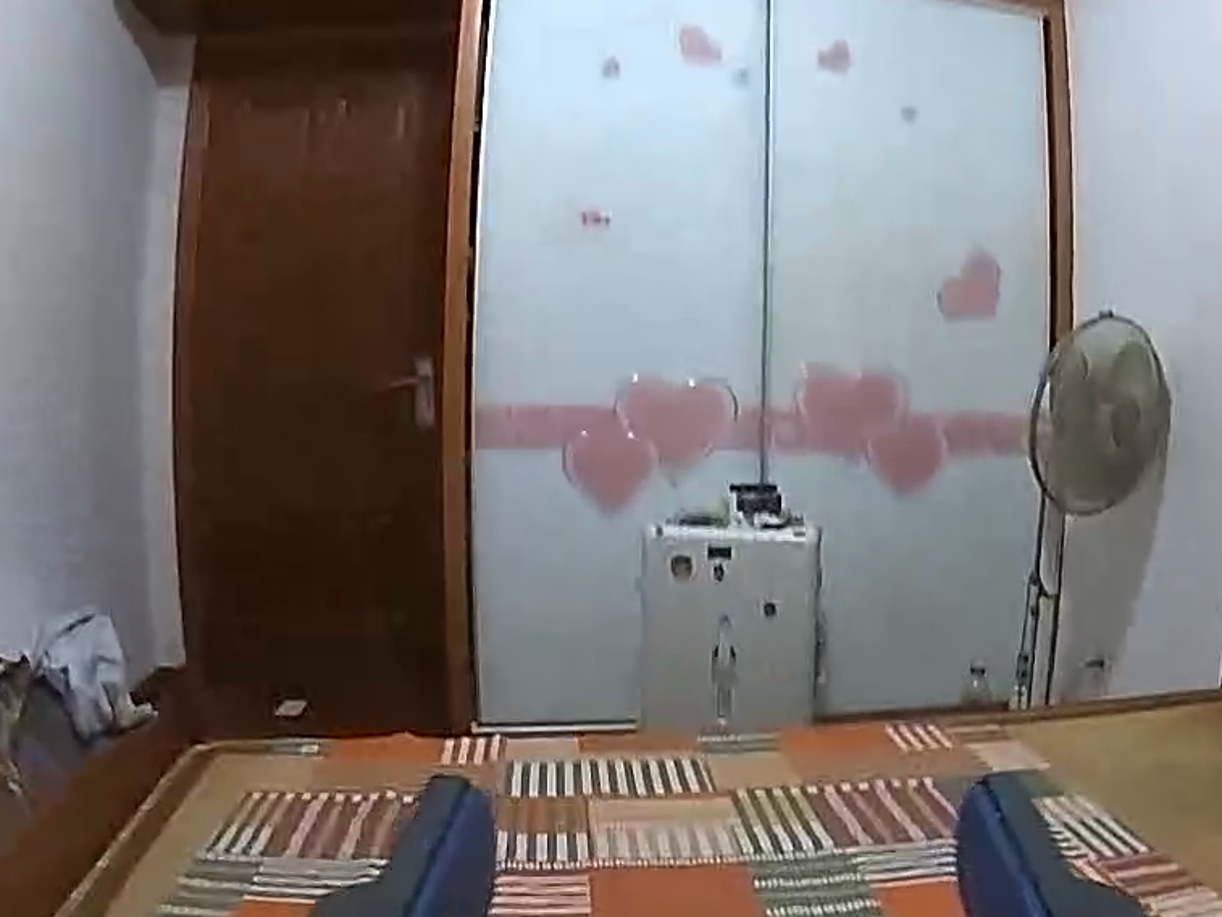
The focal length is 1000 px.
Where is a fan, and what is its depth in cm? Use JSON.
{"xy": [1100, 401], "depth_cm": 194.6}
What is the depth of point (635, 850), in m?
1.142
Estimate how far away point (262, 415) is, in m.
2.683
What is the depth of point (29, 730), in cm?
158.4
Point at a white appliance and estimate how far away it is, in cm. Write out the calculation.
Pixel: (723, 590)
Endpoints: (643, 626), (817, 626)
Apparent size = 817 - 643 = 174 px
Real size ≈ 35.6 cm
Depth = focal length × real size / apparent size = 1000 × 35.6 / 174 = 204.6 cm
